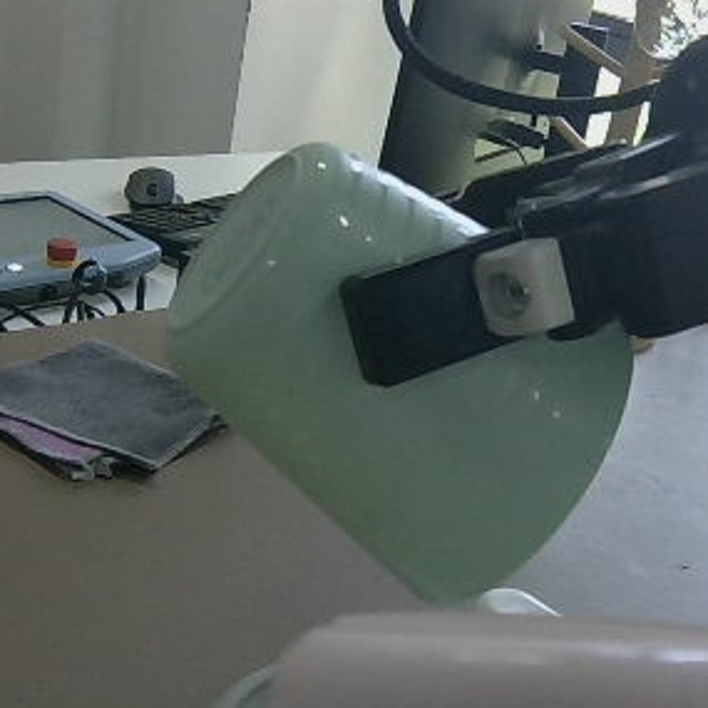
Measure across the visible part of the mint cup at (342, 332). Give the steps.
Real size ≈ 10.9 cm
Edge pixels: (212, 236), (572, 501)
Apparent size = √((572 − 212)² + (501 − 236)²) = 447 px
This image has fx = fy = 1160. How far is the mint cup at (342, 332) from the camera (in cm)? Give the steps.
Distance from the camera = focal length × real size / apparent size = 1160 × 10.9 / 447 = 28.3 cm
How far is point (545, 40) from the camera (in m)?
1.246
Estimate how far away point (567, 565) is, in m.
0.649
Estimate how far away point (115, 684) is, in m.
0.485
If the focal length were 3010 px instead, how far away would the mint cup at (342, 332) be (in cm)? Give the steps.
Distance from the camera = focal length × real size / apparent size = 3010 × 10.9 / 447 = 73.4 cm
